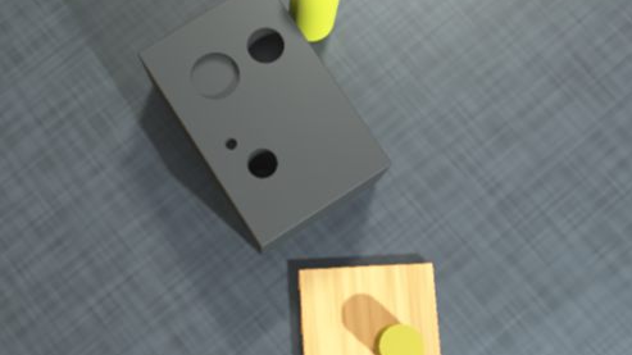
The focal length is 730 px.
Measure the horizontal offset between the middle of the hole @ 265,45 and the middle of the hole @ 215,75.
32 mm.
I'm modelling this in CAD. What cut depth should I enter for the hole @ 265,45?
17 mm.
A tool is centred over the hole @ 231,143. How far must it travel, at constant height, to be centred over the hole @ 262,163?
19 mm.
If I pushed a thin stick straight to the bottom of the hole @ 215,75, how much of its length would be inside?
4 mm.
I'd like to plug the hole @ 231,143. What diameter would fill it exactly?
6 mm.
